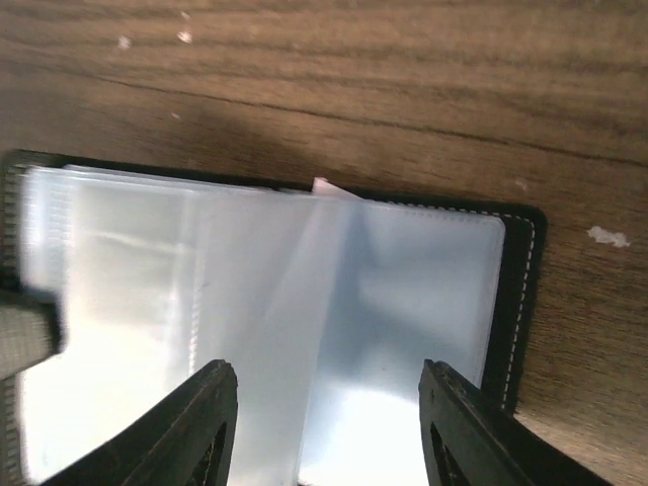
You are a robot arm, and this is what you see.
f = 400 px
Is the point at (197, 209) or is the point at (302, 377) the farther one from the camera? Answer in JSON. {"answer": "point at (302, 377)"}
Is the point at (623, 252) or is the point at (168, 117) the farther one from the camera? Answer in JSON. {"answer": "point at (168, 117)"}
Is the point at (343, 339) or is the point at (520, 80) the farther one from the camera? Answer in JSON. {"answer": "point at (343, 339)"}
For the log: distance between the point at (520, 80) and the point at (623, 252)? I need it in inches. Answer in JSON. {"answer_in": 2.1}
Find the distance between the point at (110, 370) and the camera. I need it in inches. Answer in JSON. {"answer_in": 4.5}
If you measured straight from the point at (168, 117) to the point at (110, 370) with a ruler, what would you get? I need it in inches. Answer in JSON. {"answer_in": 3.9}
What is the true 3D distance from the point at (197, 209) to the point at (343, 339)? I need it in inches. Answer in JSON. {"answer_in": 2.5}
